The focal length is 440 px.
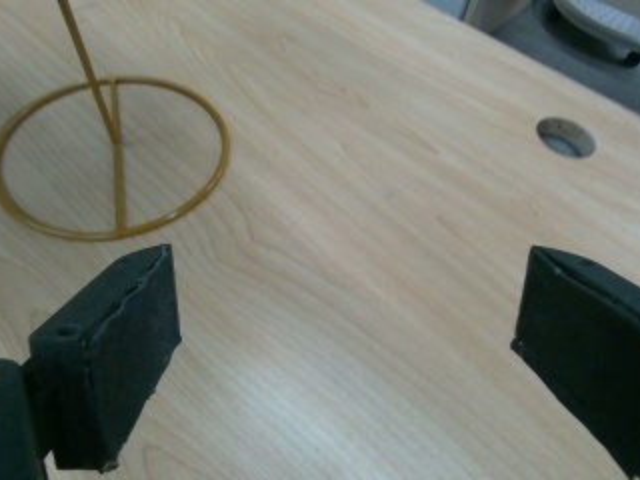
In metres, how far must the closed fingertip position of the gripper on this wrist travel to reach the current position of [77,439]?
0.068

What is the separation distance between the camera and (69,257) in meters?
0.249

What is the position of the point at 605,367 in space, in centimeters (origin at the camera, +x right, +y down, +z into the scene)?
(4.8, 2.1, 7.3)

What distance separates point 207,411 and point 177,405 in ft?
0.050

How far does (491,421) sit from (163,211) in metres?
0.226

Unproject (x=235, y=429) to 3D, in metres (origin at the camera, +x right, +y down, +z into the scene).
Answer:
(-0.041, 0.092, 0.209)

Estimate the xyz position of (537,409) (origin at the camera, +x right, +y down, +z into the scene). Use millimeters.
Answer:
(116, 91, 234)

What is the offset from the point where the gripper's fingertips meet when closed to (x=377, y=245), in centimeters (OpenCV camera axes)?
(3.1, -0.5, 16.9)

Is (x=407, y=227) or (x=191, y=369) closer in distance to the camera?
(x=191, y=369)

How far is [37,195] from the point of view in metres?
0.271

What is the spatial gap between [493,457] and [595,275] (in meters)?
0.176

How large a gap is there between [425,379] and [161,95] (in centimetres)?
28.2

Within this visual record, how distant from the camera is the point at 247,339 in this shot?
0.235 m

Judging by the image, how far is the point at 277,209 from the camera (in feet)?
0.945

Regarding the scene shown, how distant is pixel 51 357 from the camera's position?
61 millimetres

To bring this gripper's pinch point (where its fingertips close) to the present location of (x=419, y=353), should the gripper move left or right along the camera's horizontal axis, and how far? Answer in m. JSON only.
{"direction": "right", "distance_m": 0.049}

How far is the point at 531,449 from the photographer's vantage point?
0.727 feet

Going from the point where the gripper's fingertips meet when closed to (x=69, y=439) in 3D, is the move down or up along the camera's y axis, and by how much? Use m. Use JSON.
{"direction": "down", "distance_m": 0.022}

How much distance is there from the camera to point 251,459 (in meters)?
0.202

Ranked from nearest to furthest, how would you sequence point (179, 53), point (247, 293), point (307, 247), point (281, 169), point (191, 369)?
point (191, 369) < point (247, 293) < point (307, 247) < point (281, 169) < point (179, 53)

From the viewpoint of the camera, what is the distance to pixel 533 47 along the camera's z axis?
163.8 cm

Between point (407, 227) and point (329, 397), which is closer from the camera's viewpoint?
point (329, 397)

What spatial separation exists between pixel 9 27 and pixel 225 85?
198 mm

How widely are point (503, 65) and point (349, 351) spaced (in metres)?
0.335

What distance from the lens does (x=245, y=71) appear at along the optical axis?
1.205 feet

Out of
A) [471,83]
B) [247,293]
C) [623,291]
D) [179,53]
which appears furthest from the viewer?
[471,83]
